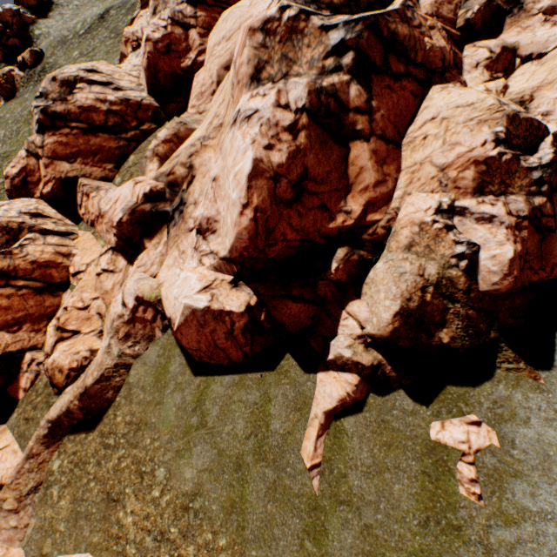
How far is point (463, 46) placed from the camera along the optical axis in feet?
42.4

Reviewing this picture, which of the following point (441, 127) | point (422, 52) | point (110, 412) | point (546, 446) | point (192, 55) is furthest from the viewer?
point (192, 55)

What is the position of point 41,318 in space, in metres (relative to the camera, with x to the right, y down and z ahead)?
(-17.39, 2.90, 20.42)

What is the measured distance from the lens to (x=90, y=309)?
1841 centimetres

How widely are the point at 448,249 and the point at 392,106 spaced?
616 centimetres

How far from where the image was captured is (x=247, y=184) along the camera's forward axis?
9.83m

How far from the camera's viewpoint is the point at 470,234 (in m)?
8.57

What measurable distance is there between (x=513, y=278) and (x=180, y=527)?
14637 millimetres

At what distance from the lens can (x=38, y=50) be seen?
169 feet

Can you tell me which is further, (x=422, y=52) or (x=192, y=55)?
(x=192, y=55)

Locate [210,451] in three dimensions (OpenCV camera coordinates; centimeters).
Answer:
(-283, 716, 1155)

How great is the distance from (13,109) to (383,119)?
70.5m

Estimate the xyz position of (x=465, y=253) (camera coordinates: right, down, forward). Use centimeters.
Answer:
(568, -75, 848)

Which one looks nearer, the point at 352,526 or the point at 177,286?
the point at 352,526

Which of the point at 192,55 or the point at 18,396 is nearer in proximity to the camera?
the point at 18,396

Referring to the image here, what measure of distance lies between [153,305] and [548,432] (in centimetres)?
1657

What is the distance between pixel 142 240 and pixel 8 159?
40.6 meters

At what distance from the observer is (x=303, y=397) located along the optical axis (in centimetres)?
1067

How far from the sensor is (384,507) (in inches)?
333

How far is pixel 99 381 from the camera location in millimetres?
15047

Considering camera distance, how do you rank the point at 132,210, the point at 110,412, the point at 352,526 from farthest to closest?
1. the point at 132,210
2. the point at 110,412
3. the point at 352,526

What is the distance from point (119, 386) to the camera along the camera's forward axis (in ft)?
49.8

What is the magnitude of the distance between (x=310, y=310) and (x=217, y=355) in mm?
4812
